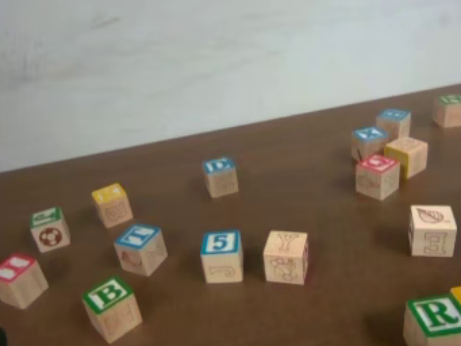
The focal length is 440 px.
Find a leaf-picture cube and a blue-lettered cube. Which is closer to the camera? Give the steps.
Leaf-picture cube: pixel (108, 198), depth ≈ 44.4 cm
Blue-lettered cube: pixel (223, 246), depth ≈ 34.9 cm
Depths: 34.9 < 44.4
Closer to the camera: blue-lettered cube
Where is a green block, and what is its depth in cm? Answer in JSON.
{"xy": [440, 314], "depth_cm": 26.3}
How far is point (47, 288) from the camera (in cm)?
38.2
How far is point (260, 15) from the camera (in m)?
0.560
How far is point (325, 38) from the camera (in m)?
0.586
